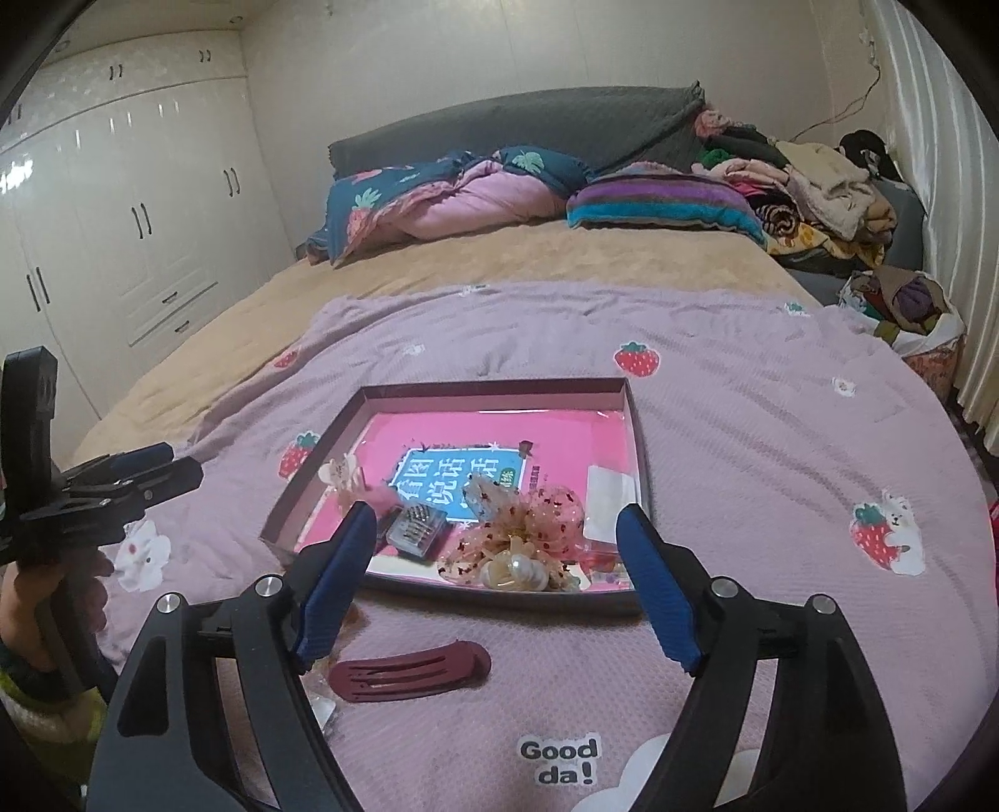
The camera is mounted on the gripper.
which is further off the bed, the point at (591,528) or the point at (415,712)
the point at (591,528)
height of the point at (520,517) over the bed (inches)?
1.3 inches
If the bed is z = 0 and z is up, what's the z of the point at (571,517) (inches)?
1.3 inches
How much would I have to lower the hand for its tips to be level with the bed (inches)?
5.6 inches
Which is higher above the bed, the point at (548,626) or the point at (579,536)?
the point at (579,536)
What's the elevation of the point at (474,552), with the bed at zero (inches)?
0.9 inches
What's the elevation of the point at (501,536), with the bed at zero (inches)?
1.0 inches
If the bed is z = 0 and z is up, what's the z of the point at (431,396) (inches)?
0.7 inches
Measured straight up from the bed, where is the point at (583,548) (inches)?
0.9 inches
